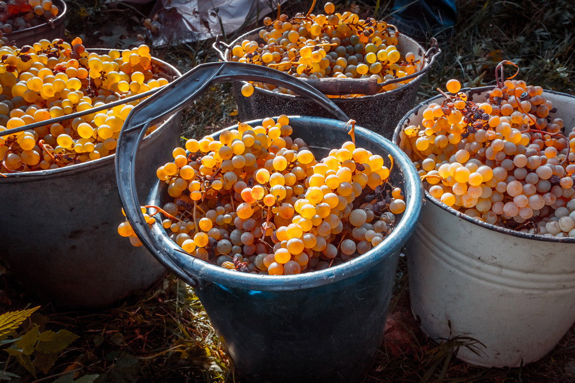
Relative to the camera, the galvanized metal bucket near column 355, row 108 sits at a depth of 94.3 centimeters.
